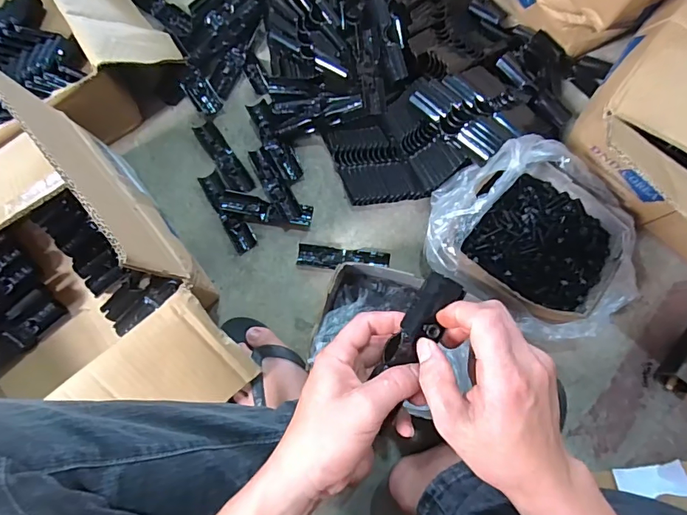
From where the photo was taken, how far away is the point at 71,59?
2.003 feet

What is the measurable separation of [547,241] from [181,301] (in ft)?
1.493

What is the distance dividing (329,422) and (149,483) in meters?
0.154

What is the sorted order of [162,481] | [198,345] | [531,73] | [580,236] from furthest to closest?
[531,73] > [580,236] > [198,345] > [162,481]

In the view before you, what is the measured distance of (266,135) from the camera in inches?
25.93

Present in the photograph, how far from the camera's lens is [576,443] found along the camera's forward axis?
58.7 cm

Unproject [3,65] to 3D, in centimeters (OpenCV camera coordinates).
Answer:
(-43.8, -24.8, 57.8)

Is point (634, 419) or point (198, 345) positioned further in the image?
point (634, 419)

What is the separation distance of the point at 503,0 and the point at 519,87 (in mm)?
170

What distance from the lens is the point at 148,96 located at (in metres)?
0.650

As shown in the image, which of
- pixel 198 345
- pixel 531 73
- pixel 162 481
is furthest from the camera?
pixel 531 73

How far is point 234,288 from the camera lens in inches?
25.04

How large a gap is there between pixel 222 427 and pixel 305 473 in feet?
0.491

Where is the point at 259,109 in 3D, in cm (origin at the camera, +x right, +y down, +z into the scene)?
(-12.4, -22.0, 66.5)

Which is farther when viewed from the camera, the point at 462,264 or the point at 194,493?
the point at 462,264

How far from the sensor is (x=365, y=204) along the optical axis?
63.4 cm

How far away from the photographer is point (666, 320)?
2.021ft

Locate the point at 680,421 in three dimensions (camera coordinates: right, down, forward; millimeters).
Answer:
(444, 216, 592)

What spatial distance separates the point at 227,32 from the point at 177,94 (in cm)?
12.0

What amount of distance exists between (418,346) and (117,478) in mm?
233

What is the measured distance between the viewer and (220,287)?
63.5 cm

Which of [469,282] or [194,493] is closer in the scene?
[194,493]

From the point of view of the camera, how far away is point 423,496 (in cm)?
49.3
